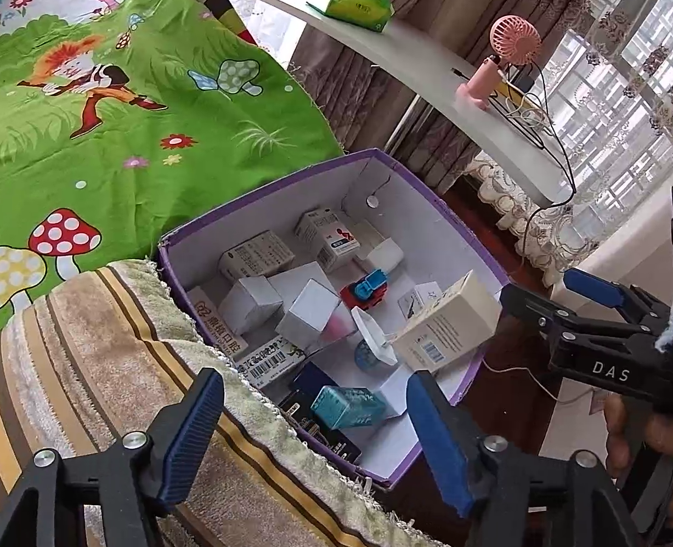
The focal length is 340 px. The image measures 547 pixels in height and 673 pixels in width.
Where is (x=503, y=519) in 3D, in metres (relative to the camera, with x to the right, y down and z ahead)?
(0.035, 0.050, 0.049)

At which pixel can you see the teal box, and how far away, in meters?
(347, 406), 0.266 meters

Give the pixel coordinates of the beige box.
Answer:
(446,325)

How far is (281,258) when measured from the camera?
34.5cm

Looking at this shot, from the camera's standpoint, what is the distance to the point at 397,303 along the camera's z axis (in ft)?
1.424

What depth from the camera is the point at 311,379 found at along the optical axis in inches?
11.98

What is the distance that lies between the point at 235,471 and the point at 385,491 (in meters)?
0.126

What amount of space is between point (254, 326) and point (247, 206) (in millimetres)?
115

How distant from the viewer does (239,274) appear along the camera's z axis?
1.033 feet

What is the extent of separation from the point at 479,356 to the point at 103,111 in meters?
0.465

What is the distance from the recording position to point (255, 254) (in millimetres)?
335

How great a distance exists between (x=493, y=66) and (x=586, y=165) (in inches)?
48.71

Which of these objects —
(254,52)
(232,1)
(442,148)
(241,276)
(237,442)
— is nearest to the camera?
(237,442)

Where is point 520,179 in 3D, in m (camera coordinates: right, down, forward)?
(0.245, -0.125, 0.388)

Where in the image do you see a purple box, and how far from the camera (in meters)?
(265, 196), 0.299 meters

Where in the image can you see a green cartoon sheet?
(18,136)

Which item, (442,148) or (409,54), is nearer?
(409,54)

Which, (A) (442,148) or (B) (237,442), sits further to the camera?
(A) (442,148)

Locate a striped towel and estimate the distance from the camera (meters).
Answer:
(100,399), 0.097 meters

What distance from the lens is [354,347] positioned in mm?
364

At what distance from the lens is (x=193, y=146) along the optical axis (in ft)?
0.960

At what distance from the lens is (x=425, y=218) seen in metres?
0.419
